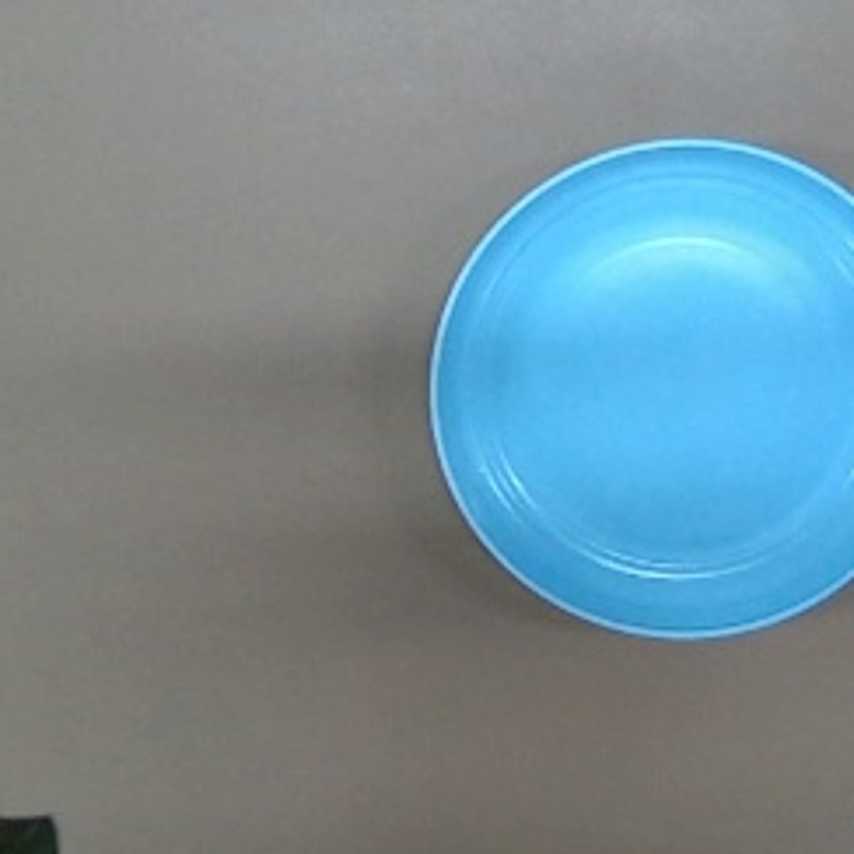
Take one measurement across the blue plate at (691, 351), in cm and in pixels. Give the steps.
Real span: about 19.5 cm
Edges: (687, 141), (687, 635)
Span in the image = 635 - 141 = 494 px
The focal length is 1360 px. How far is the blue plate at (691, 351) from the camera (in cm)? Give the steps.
Depth = focal length * real span / span in the image = 1360 * 19.5 / 494 = 53.7 cm
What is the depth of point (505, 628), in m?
0.566
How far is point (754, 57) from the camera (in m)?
0.526
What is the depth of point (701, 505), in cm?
55.1
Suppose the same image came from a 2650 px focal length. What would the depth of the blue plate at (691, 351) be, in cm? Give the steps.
Depth = focal length * real span / span in the image = 2650 * 19.5 / 494 = 104.6 cm
